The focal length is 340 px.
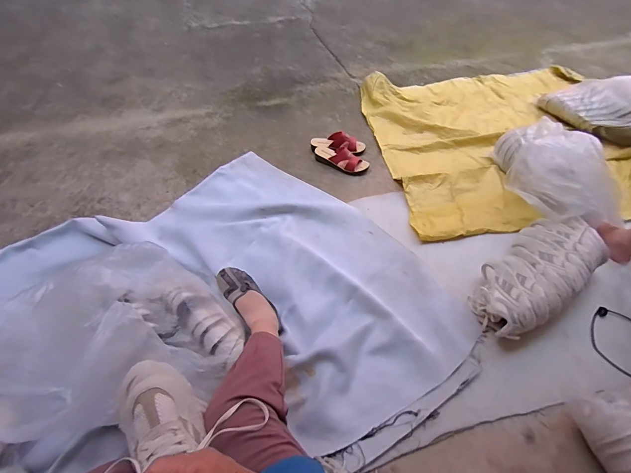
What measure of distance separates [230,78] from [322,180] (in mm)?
1098

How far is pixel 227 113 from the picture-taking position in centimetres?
168.9

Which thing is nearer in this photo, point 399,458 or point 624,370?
point 399,458

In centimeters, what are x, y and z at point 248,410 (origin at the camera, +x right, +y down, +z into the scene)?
(-10.1, 25.9, 50.2)

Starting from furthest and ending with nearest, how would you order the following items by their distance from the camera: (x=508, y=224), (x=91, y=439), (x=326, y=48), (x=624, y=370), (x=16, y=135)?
(x=326, y=48) > (x=16, y=135) > (x=508, y=224) > (x=624, y=370) > (x=91, y=439)

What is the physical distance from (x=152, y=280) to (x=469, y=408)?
32.99 inches

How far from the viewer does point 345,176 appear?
1374 mm

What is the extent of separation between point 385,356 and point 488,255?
0.498 m

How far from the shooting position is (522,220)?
3.816ft

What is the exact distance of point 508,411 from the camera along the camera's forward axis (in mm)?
830

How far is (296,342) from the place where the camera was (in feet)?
3.000

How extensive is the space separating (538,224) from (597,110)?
0.792 metres

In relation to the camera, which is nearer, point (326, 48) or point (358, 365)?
point (358, 365)

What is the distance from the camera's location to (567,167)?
110.8cm

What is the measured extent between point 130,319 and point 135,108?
4.623ft

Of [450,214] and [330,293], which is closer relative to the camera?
[330,293]

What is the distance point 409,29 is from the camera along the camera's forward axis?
2473mm

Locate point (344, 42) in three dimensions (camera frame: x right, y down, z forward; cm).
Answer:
(18.7, -126.9, 220.5)

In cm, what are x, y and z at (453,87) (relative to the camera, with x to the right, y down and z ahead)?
(73.5, -79.6, 179.8)

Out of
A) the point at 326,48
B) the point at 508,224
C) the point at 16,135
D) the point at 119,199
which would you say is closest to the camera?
the point at 508,224

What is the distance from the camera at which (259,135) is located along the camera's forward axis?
1590 mm

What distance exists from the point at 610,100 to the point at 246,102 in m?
1.666

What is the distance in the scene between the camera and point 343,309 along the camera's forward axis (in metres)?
0.971
